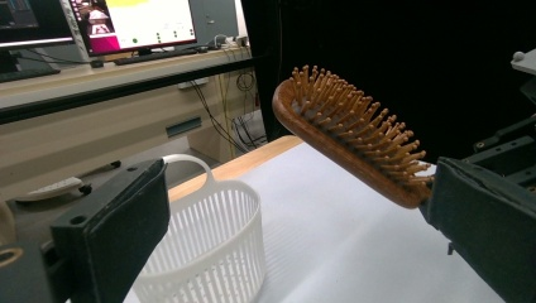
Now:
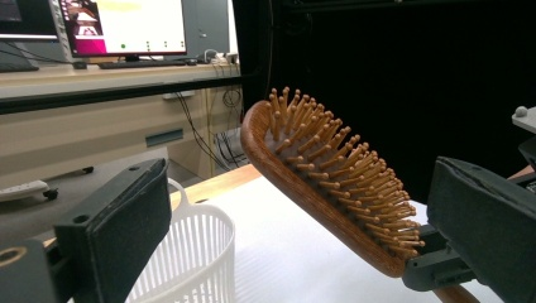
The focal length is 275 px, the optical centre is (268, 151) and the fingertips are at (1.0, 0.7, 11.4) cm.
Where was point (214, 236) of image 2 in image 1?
[240, 208]
